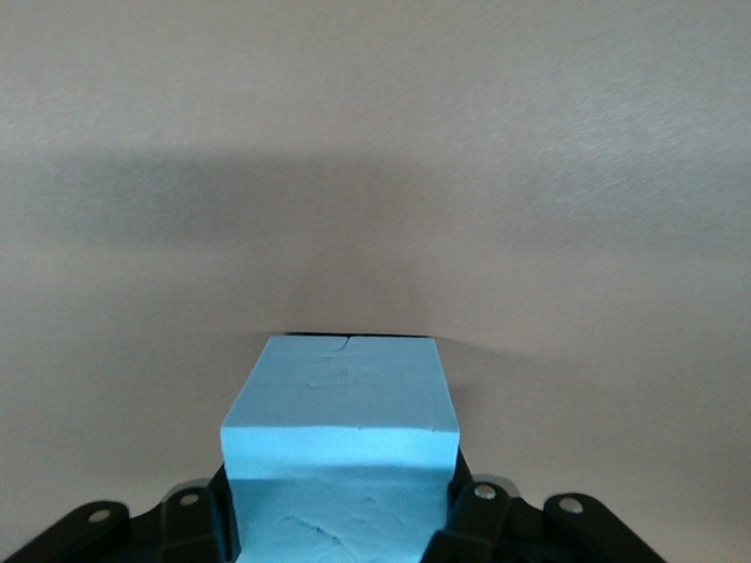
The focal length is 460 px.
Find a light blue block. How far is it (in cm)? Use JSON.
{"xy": [340, 428], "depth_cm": 11.4}
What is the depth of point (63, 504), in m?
0.193
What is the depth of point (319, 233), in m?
0.163
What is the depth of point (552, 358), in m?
0.170
